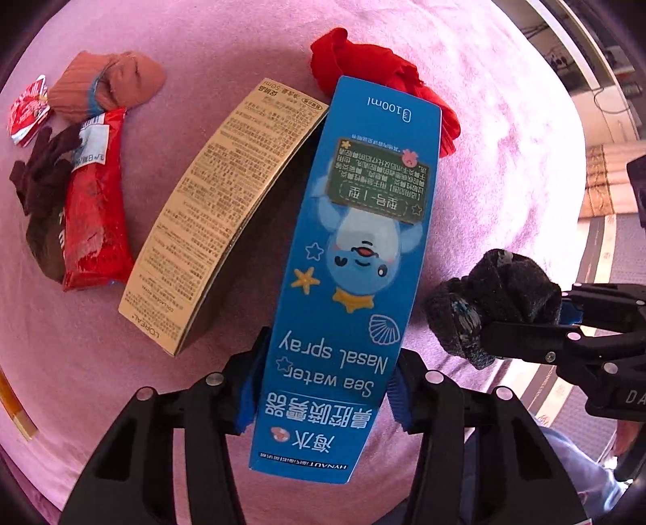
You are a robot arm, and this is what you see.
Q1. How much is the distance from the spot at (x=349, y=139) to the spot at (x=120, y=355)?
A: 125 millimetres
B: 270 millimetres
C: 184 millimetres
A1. C

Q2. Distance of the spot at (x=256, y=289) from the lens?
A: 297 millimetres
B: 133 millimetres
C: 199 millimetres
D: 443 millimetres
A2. B

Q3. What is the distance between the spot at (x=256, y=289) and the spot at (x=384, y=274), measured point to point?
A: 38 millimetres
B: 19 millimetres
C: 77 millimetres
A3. C

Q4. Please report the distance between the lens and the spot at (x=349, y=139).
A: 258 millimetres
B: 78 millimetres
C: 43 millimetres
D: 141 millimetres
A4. B

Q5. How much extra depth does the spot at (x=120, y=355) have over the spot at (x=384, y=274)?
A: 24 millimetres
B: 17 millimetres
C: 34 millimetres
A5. C

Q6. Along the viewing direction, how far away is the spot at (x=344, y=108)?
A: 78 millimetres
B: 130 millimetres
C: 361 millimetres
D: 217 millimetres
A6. A

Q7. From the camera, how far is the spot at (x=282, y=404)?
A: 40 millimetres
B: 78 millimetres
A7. B

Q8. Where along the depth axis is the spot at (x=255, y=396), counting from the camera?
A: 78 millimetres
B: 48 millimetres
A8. A

